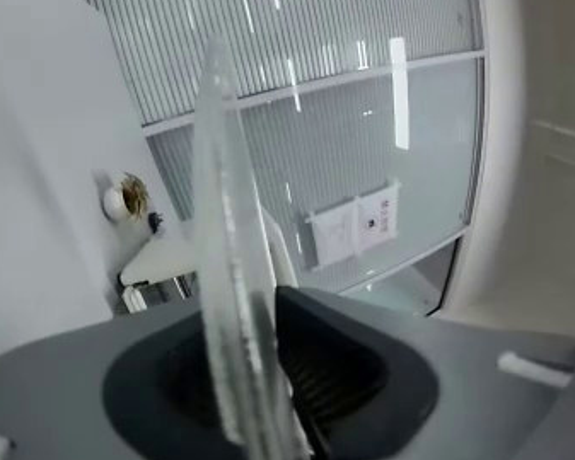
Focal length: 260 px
**Between point (473, 290) and point (354, 183), how far is it (cm)? Tell me briefly.**
I get 196.7 cm.

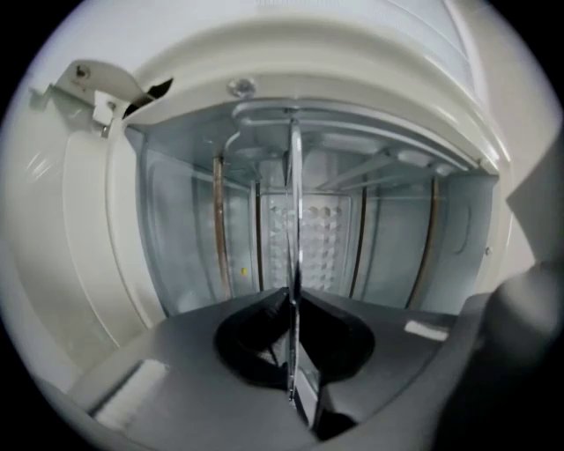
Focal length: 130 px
**Between point (350, 301) and point (307, 292), how far is it (cm)? Tell me briefly.**
I get 3.2 cm.

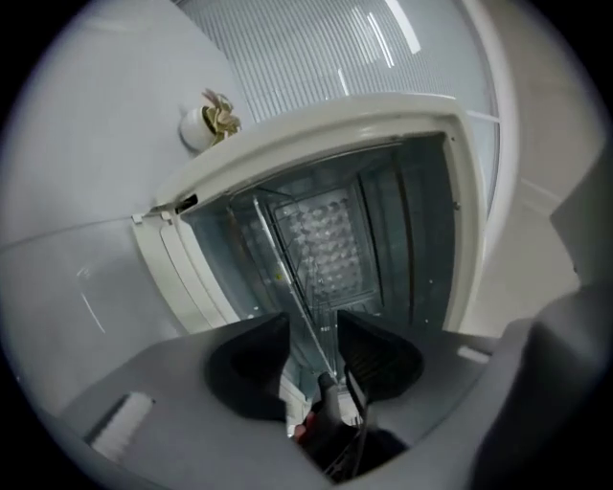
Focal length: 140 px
**Between point (361, 320) and point (388, 140), how far is it (cm)? Tell me briefly.**
I get 11.3 cm.

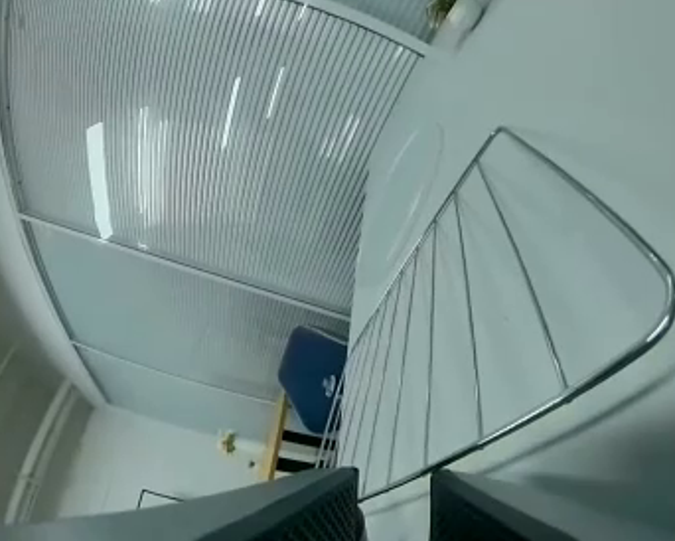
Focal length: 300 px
**Between point (545, 358) and point (241, 168), how far is it (cm)? Tell me briefly.**
I get 108.3 cm.

